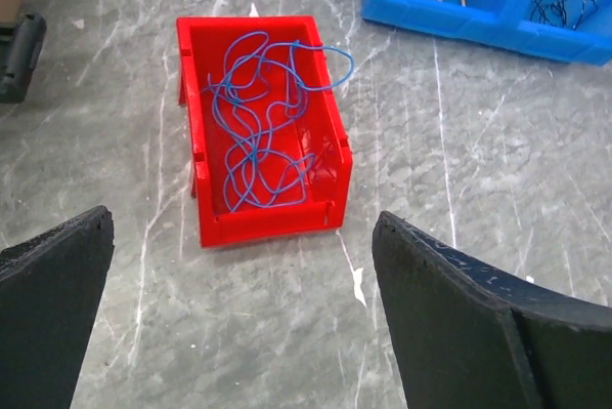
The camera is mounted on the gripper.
Is the gap between the fingertips and the red bin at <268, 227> smaller than 37 cm?
yes
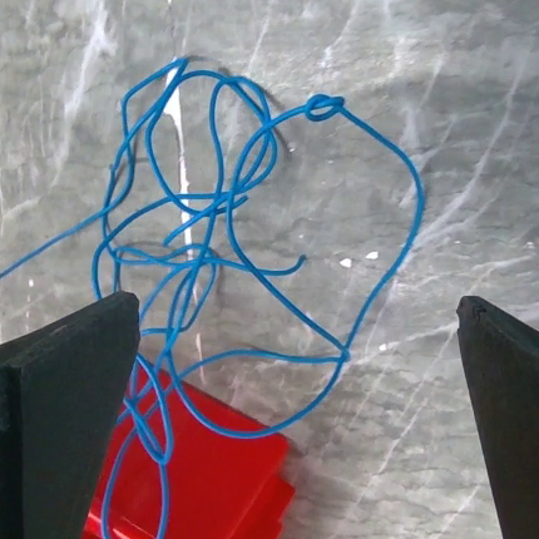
Is the gap between the fingertips and the red bin at <208, 489> smaller than 5 cm?
no
